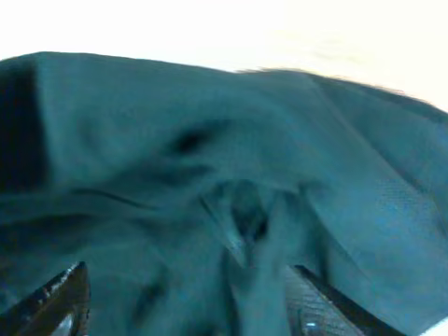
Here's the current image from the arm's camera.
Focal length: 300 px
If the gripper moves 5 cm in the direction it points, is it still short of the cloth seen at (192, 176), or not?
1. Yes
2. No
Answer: 1
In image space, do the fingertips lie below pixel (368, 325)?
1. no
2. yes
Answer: 1
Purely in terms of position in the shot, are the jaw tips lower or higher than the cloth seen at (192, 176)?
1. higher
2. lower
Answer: 2
